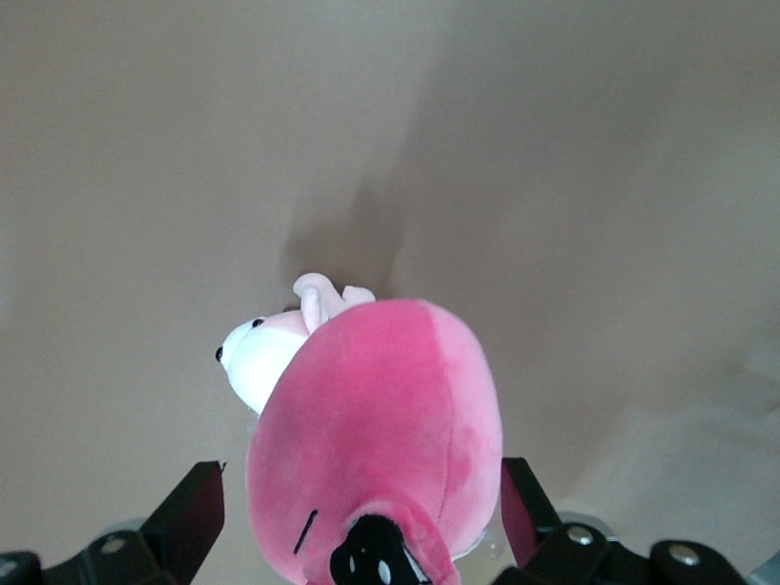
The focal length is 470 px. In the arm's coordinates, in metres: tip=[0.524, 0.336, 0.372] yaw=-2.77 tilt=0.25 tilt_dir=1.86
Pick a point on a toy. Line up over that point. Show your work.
Toy: at (374, 456)
Going straight down, the gripper lands at: (361, 466)
Offset right in the image ≈ 0.004 m
Offset up in the image ≈ -0.004 m
Image right, in the arm's axes = (cos(yaw), sin(yaw)) = (cos(-2.77), sin(-2.77)) = (-0.932, -0.363)
Image up, in the arm's axes = (-sin(yaw), cos(yaw)) = (0.363, -0.932)
Move = offset right * image right + offset up * image up = 0.004 * (-0.932, -0.363) + (-0.004) * (0.363, -0.932) = (-0.005, 0.002) m
Target = tip + move = (0.524, 0.336) + (-0.005, 0.002) = (0.519, 0.338) m
Distance to move = sqrt((-0.005)^2 + 0.002^2) = 0.005 m
Lined up already (within 0.02 m)? 0.005 < 0.02, so yes
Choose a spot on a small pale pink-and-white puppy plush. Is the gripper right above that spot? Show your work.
Small pale pink-and-white puppy plush: at (258, 350)
Going straight down, the gripper lands at: (361, 466)
Offset right in the image ≈ -0.106 m
Offset up in the image ≈ -0.074 m (measured in the arm's xy plane; from this camera angle, the point appears above the landing spot)
Image right, in the arm's axes = (cos(yaw), sin(yaw)) = (cos(-2.77), sin(-2.77)) = (-0.932, -0.363)
Image up, in the arm's axes = (-sin(yaw), cos(yaw)) = (0.363, -0.932)
Move = offset right * image right + offset up * image up = -0.106 * (-0.932, -0.363) + (-0.074) * (0.363, -0.932) = (0.072, 0.107) m
Target = tip + move = (0.524, 0.336) + (0.072, 0.107) = (0.596, 0.443) m
Distance to move = sqrt(0.072^2 + 0.107^2) = 0.129 m
Lined up (within 0.02 m)? 0.129 >= 0.02, so no
